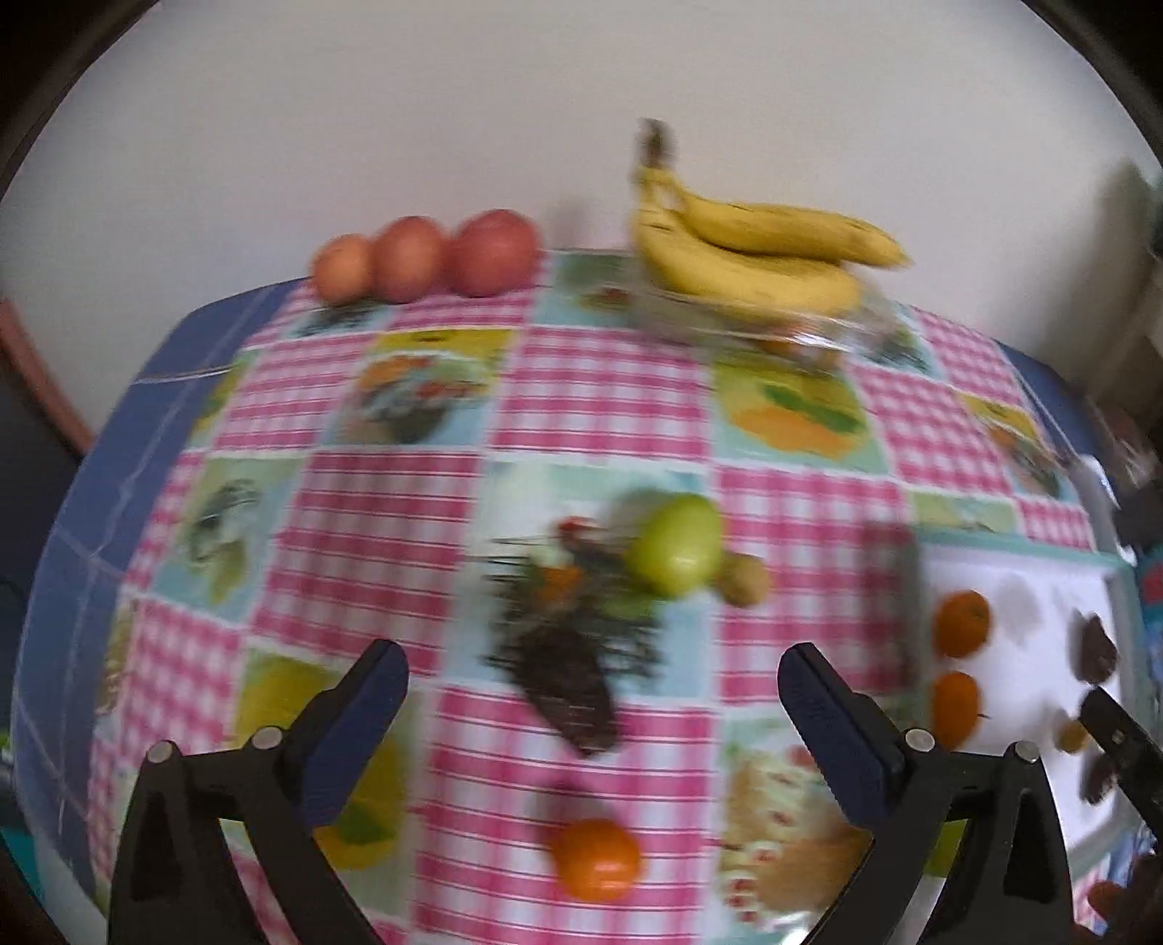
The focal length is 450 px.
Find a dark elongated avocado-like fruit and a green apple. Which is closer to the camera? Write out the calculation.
Dark elongated avocado-like fruit: pixel (571, 702), depth ≈ 15.4 cm
Green apple: pixel (677, 546), depth ≈ 17.4 cm
Compare the depths: 15.4 < 17.4
Answer: dark elongated avocado-like fruit
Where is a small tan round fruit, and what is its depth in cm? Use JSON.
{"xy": [743, 580], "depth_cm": 18.1}
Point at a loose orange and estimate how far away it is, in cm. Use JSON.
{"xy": [598, 860], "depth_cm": 12.0}
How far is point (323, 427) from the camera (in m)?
0.253
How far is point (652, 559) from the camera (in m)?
0.176
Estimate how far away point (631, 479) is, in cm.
22.6
